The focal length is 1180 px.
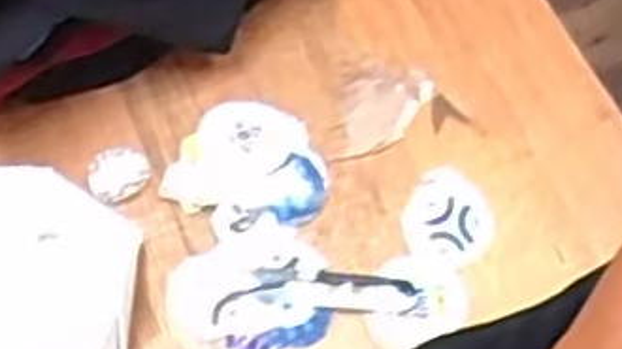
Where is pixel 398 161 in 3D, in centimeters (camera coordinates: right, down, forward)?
(6.0, -0.9, 80.6)

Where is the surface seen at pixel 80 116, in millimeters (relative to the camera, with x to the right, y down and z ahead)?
(-157, -40, 833)

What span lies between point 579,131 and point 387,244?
158 mm

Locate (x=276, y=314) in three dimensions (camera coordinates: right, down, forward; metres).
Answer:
(-0.022, 0.090, 0.766)

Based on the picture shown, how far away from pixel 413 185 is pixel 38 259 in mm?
250

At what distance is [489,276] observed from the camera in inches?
30.27

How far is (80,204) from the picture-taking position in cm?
78.7

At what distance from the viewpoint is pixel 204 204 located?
2.631ft

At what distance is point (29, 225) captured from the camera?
787 mm

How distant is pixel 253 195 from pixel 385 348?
137 millimetres

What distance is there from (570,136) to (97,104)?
0.33m

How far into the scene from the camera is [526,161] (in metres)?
0.80

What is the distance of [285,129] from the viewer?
813 mm

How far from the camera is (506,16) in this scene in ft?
2.79

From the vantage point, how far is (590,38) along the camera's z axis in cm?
171.7

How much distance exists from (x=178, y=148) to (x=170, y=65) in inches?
2.64

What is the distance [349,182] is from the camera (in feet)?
2.62

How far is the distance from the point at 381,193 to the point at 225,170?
0.348 feet
